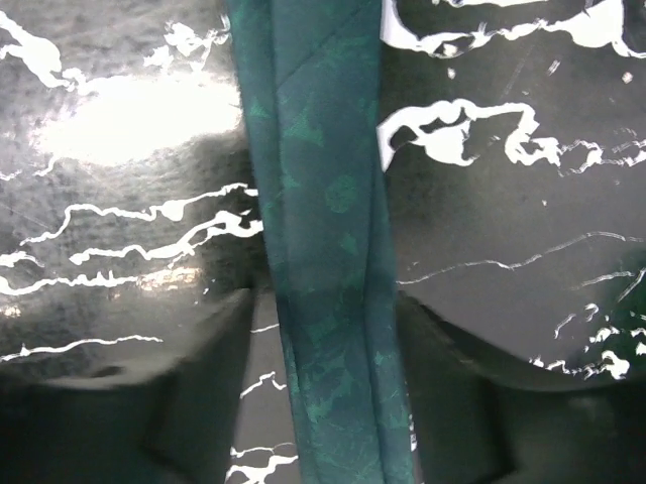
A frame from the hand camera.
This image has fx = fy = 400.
- gap between jaw tips and the fabric at (306, 52)?
(a) 0.083 m
(b) 0.047 m
- (a)
